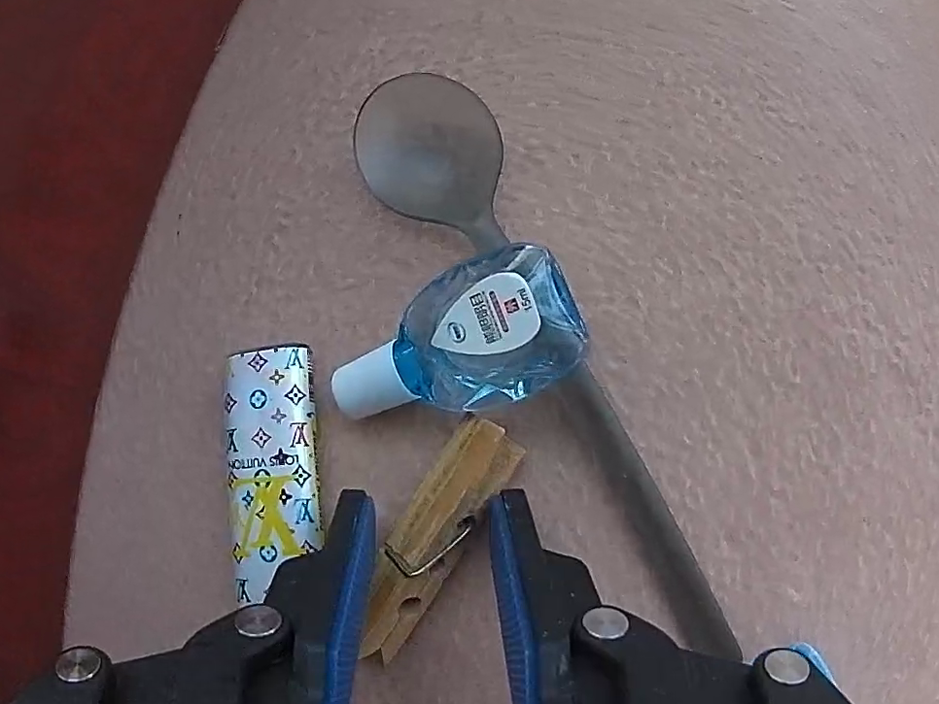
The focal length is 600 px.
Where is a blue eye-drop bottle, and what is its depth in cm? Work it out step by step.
Position in the image: (487, 330)
Endpoints: (424, 288), (484, 408)
Apparent size = √((484 - 424)² + (408 - 288)²) = 134 px
Physical size ≈ 2.7 cm
Distance from the camera = focal length × physical size / apparent size = 600 × 2.7 / 134 = 12.1 cm
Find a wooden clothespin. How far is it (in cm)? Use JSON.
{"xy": [438, 529], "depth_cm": 12.3}
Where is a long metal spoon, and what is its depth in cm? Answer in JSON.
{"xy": [429, 150], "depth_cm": 14.2}
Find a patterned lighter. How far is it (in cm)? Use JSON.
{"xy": [273, 466], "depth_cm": 13.1}
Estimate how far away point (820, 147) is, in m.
0.13
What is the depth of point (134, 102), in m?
0.15
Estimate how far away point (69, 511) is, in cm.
14.6
